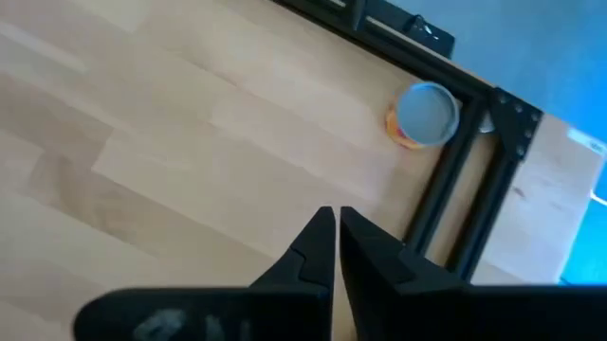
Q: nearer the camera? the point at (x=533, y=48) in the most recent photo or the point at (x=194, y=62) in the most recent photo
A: the point at (x=194, y=62) in the most recent photo
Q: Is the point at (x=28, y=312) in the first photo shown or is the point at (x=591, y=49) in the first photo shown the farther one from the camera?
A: the point at (x=591, y=49) in the first photo shown
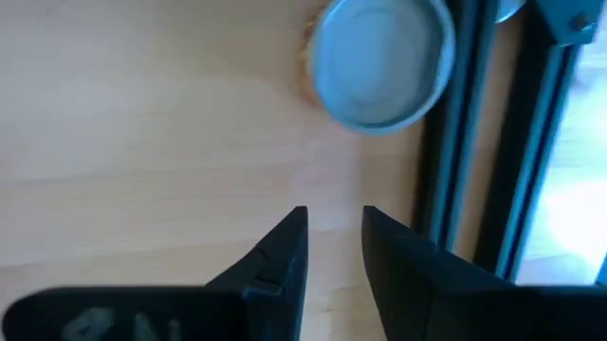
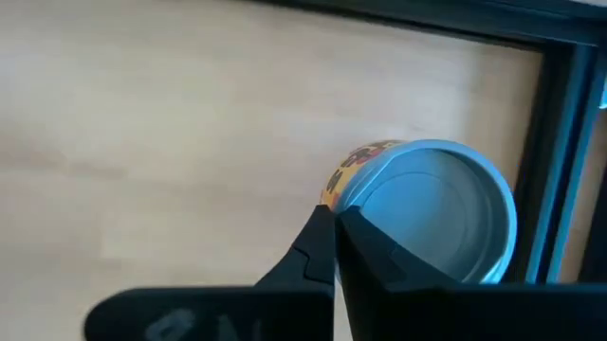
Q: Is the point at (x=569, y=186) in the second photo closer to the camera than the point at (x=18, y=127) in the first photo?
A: yes
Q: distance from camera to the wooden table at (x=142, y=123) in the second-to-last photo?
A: 6.0 inches
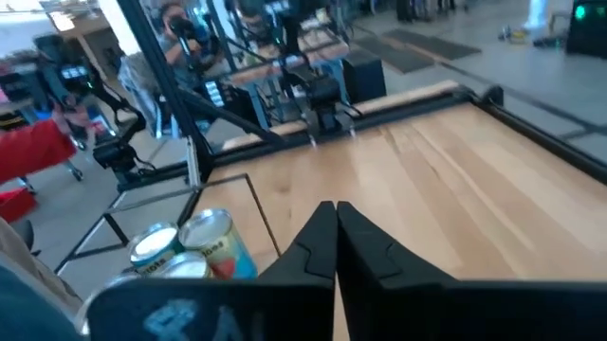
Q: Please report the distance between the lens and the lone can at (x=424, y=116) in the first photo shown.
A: 12.1 inches
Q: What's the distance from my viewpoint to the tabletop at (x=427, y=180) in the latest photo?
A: 22.3 inches
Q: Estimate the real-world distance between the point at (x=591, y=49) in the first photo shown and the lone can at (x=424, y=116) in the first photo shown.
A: 63.9 inches
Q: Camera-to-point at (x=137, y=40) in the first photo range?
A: 12.2 inches
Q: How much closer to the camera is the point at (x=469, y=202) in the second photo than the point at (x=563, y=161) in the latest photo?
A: 12.0 inches
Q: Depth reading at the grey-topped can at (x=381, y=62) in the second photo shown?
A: 5.4 inches
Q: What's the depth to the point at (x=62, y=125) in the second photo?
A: 5.8 inches
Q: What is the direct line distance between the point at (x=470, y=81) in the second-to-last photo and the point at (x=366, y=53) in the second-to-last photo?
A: 2.5 inches
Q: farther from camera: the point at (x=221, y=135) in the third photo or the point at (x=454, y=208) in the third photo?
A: the point at (x=221, y=135) in the third photo
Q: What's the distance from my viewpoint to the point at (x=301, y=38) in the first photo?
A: 12.9 inches
